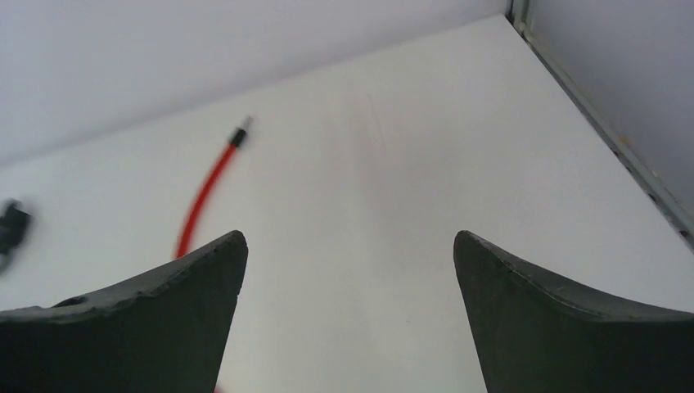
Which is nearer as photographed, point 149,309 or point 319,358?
point 149,309

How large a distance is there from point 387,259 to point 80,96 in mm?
511

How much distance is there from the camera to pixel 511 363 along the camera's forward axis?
0.097 m

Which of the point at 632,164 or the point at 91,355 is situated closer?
the point at 91,355

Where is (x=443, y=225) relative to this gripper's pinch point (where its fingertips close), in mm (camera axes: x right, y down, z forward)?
(96, 11, 211)

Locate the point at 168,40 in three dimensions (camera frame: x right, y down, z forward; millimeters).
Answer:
(-248, -213, 476)

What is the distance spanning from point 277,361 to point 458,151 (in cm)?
29.1

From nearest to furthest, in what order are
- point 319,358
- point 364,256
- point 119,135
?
point 319,358, point 364,256, point 119,135

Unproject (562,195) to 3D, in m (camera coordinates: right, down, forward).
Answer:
(0.213, -0.002, 0.350)

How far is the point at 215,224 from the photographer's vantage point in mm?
424

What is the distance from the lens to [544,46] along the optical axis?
18.84 inches

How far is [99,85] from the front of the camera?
50.7 cm

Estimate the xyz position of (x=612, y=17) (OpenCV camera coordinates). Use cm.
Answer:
(28.0, -19.1, 37.1)

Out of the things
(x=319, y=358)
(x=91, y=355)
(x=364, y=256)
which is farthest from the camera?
(x=364, y=256)

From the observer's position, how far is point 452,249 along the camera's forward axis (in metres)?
0.345

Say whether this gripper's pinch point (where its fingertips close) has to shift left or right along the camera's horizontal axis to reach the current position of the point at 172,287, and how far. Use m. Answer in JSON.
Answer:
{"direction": "left", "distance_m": 0.045}

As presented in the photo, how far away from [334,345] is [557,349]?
0.894 feet

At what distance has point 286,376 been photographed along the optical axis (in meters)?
0.314

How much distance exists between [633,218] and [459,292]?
0.177 m

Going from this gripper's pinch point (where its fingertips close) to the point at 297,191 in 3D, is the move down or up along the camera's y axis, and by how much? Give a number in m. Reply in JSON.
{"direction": "up", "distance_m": 0.025}

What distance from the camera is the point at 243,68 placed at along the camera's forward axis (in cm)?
52.9

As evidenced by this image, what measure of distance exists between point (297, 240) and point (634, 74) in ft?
1.300

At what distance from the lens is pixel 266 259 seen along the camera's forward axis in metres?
0.383

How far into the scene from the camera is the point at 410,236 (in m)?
0.362

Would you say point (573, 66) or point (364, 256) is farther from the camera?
point (573, 66)

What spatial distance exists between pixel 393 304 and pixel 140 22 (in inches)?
18.47

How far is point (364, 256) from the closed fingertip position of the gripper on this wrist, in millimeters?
216
